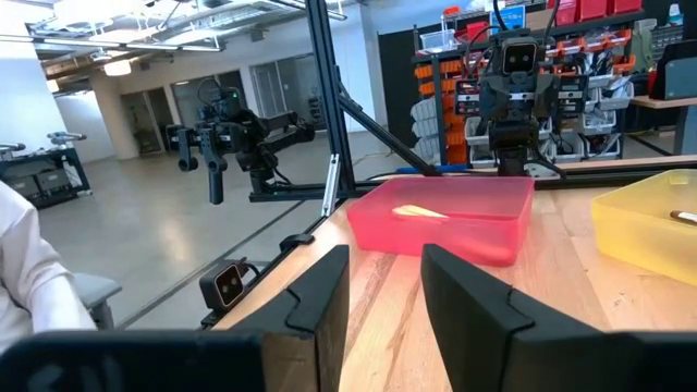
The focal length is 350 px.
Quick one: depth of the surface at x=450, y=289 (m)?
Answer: About 0.082 meters
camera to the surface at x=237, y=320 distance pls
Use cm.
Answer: About 42.4 centimeters
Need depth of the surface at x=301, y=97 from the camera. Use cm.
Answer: About 497.7 centimeters
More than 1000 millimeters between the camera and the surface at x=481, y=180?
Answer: No
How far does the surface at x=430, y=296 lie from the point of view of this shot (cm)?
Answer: About 9.6 centimeters
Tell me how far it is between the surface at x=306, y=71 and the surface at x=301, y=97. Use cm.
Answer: About 36.2 centimeters
